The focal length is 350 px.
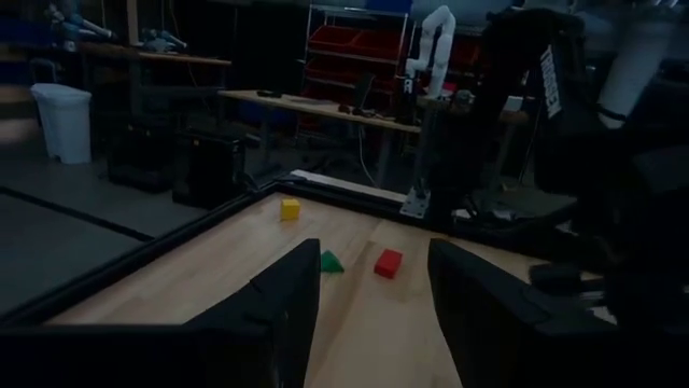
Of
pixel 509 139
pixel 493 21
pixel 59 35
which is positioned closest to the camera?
pixel 493 21

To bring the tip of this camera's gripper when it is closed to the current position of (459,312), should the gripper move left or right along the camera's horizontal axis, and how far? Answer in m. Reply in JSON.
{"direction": "right", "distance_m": 0.017}

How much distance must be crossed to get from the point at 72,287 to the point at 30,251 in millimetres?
1997

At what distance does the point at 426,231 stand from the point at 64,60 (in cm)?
387.0

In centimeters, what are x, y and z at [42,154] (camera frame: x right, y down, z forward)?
(-277.8, -38.8, 314.6)

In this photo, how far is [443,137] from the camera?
63.7 centimetres

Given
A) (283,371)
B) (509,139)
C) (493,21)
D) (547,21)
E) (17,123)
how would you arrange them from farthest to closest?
(17,123) > (509,139) > (493,21) > (547,21) > (283,371)

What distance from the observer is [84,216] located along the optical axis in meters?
2.238

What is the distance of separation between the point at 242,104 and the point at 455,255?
154.18 inches

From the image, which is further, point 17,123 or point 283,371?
point 17,123

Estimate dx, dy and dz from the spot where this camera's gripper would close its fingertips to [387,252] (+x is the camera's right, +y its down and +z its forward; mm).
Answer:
(55, 71, 455)

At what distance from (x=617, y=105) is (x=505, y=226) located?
497.7 cm

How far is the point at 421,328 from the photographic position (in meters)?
0.430

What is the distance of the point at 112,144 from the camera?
273.4cm

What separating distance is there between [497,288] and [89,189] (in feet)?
10.633

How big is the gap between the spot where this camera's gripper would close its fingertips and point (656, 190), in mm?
201

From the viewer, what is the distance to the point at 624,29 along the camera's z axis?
4.187 m

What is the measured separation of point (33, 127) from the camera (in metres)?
3.820

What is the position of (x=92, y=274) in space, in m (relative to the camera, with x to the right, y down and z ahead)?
(-0.303, 0.092, 0.410)

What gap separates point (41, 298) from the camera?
14.20 inches

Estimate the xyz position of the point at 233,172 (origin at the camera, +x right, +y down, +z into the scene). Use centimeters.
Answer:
(-81.7, -17.3, 250.0)

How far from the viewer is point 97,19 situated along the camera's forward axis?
3.676 meters

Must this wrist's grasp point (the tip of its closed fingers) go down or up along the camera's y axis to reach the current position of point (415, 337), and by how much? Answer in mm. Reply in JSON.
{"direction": "down", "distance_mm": 147}

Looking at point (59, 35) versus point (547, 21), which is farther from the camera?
point (59, 35)

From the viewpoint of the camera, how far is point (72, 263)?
177.8cm

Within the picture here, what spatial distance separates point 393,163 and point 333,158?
71.5 centimetres

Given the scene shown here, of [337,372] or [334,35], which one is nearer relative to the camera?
[337,372]
